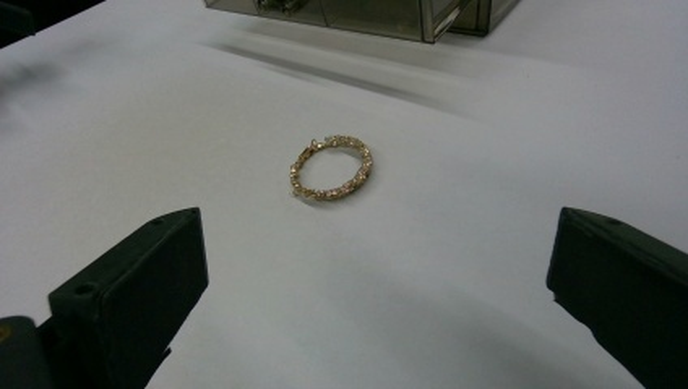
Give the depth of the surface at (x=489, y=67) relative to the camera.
That's 22.4 cm.
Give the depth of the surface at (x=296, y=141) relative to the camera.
That's 21.4 cm.
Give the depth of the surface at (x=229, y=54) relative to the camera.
That's 31.7 cm.
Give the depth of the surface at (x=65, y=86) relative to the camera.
That's 35.0 cm.
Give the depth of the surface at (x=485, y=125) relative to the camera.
That's 19.0 cm.
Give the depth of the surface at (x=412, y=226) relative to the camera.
That's 15.8 cm.
